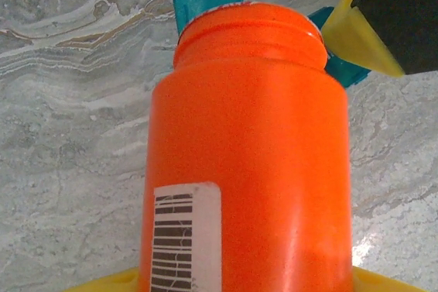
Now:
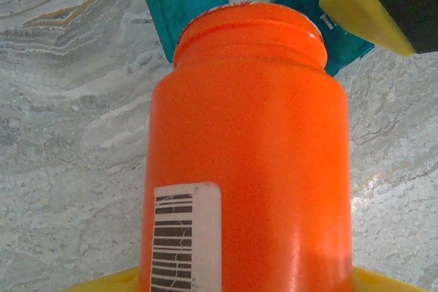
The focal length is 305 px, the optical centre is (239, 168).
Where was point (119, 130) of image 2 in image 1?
[132, 140]
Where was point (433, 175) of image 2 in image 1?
[429, 199]
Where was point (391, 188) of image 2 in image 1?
[390, 209]
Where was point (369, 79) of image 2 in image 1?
[363, 108]
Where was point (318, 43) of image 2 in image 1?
moved
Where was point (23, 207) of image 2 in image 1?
[31, 207]
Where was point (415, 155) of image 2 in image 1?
[410, 179]
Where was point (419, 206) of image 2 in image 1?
[418, 228]
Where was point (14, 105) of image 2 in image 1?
[37, 112]
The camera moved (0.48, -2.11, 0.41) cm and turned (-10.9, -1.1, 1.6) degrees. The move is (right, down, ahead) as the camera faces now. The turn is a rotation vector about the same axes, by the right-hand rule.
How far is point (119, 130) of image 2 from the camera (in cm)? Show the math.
In image 1: (132, 140)
Lens distortion: small
With the camera's turn undone = (132, 140) rotated by (10.9, 1.1, -1.6) degrees = (133, 83)
Parallax in y = 83 − 130 = -47 px
Pixels from centre = 83 − 168 = -85 px
Depth = (focal length × move down − pixels from centre × move ahead) / parallax = (305 × (-2.11) − (-85) × 0.41) / (-47) = (-643.55 − (-34.85)) / (-47) = -608.7 / (-47) = 13.0 cm
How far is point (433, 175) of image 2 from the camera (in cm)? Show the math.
In image 1: (429, 199)
Lens distortion: small
With the camera's turn undone = (429, 199) rotated by (10.9, 1.1, -1.6) degrees = (437, 135)
Parallax in y = 135 − 175 = -40 px
Pixels from centre = 135 − 168 = -33 px
Depth = (focal length × move down − pixels from centre × move ahead) / parallax = (305 × (-2.11) − (-33) × 0.41) / (-40) = (-643.55 − (-13.53)) / (-40) = -630.02 / (-40) = 15.8 cm
